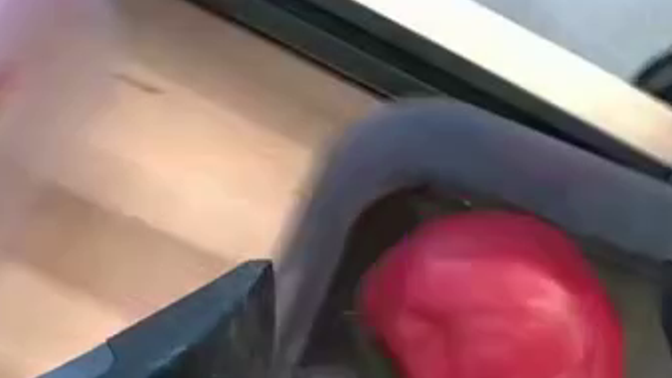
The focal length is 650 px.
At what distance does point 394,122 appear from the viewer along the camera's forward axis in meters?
0.134

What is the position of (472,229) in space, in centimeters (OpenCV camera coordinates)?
(3.1, 0.9, 14.5)

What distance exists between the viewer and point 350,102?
21.5cm

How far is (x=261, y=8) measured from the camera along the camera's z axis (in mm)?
202

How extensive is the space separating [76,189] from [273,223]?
0.062 m

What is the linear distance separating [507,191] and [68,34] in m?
0.124

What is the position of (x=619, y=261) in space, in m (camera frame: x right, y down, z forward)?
(0.067, 0.017, 0.146)

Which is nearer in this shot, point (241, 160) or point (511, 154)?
point (511, 154)

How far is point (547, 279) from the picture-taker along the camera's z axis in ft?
0.450

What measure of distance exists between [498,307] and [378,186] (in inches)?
1.44

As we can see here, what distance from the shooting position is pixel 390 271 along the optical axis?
147mm

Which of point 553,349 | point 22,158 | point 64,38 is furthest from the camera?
point 22,158

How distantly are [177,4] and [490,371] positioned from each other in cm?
15.3

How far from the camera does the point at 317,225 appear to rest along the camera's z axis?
0.136 m

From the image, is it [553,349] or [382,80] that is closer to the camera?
[553,349]

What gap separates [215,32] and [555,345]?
146 millimetres

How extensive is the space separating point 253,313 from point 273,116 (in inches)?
5.07

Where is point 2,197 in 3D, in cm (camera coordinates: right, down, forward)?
(-9.6, 0.3, 20.0)

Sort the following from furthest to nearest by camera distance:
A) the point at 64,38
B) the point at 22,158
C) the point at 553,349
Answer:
the point at 22,158, the point at 64,38, the point at 553,349

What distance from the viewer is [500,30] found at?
0.217 metres

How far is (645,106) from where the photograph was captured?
0.212m

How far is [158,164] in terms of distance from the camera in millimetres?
213

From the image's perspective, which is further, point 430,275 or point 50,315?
point 50,315
